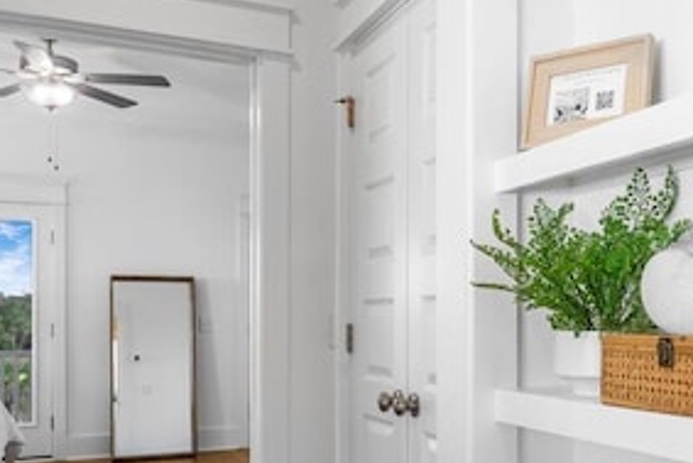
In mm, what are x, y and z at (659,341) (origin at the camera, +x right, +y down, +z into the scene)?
(405, 141, 1027)

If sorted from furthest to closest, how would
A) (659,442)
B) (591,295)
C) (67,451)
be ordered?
1. (67,451)
2. (591,295)
3. (659,442)

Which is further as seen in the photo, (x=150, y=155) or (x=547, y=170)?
(x=150, y=155)

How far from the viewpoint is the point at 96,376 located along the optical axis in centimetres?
710

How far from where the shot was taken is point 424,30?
2.41 metres

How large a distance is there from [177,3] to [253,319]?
108cm

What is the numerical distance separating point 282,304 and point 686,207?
6.33ft

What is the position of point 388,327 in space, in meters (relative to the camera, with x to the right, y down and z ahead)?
(0.13, 0.29, 2.57)

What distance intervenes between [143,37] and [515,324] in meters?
1.98

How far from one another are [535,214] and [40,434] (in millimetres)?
6334

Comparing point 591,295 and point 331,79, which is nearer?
point 591,295

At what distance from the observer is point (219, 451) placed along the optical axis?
7128 mm

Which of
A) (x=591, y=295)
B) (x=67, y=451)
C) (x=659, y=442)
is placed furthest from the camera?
(x=67, y=451)

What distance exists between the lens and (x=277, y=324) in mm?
2982

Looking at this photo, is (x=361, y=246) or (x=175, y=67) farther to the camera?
(x=175, y=67)

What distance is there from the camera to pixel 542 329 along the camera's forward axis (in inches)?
58.2

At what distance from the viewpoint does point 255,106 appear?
309 centimetres

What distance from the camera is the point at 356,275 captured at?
2867 mm

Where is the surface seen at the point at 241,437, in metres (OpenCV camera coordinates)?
(-0.87, 1.76, 7.30)

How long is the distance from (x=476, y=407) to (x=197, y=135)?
6271 mm

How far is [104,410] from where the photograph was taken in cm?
709

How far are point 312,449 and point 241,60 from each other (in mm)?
1377

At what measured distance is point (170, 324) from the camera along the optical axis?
7.15m
